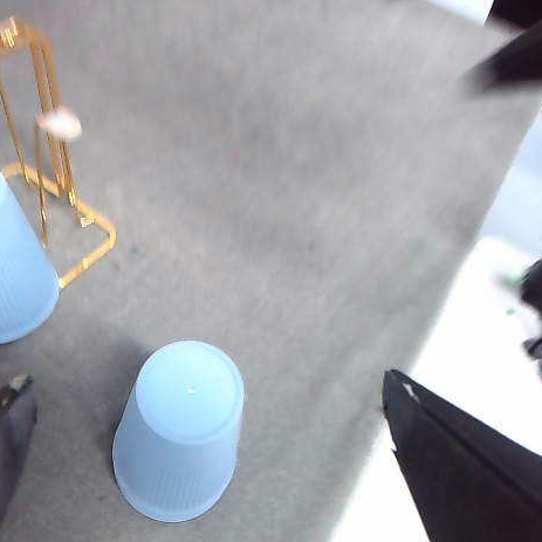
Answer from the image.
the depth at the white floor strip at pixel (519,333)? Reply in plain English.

474 millimeters, roughly.

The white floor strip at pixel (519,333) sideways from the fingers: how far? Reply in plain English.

Looks like 272 millimeters right.

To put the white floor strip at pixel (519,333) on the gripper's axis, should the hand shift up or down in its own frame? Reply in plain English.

Move down.

